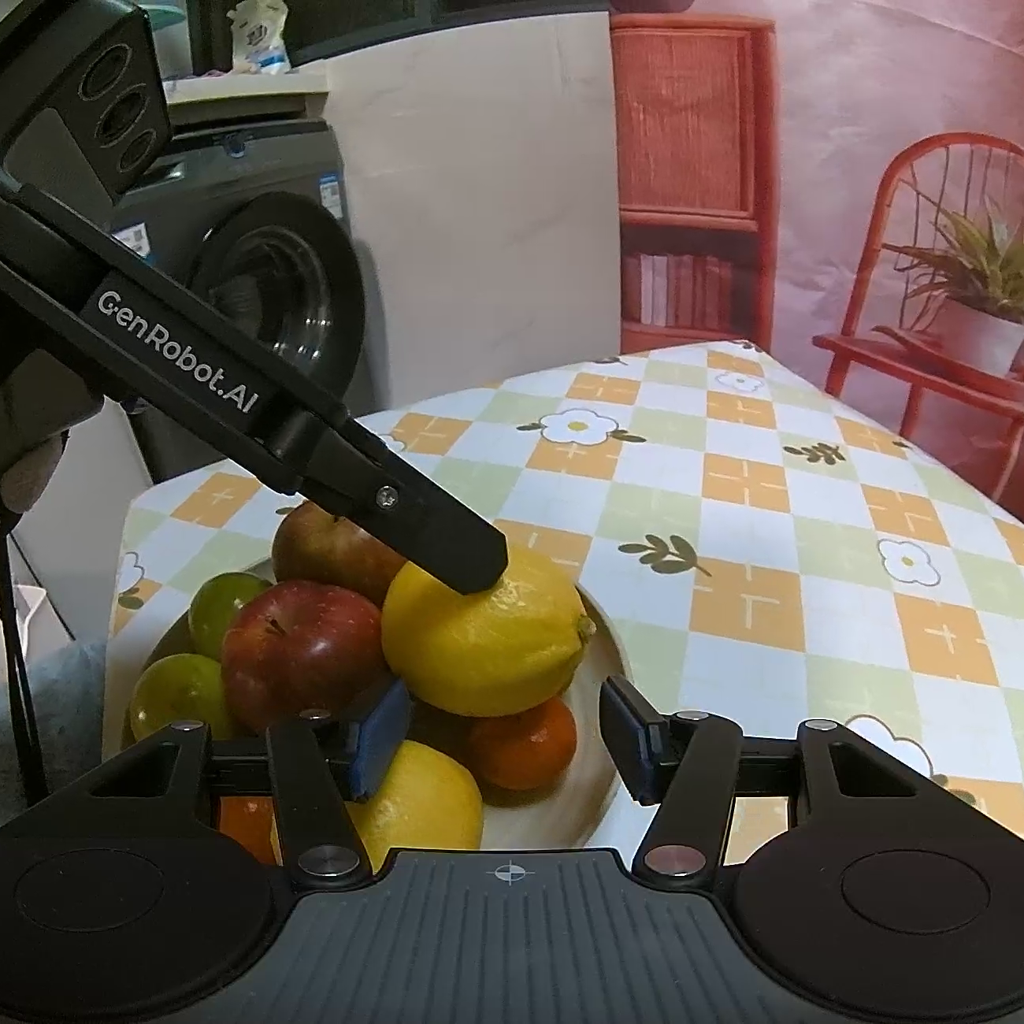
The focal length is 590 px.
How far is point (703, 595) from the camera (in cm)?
26.4
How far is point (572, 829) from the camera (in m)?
0.164
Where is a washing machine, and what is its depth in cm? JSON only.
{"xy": [239, 211], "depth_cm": 78.4}
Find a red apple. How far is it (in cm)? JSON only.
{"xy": [304, 645], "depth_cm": 16.8}
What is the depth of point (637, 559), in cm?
28.8
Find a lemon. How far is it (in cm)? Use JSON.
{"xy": [506, 648], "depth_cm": 14.5}
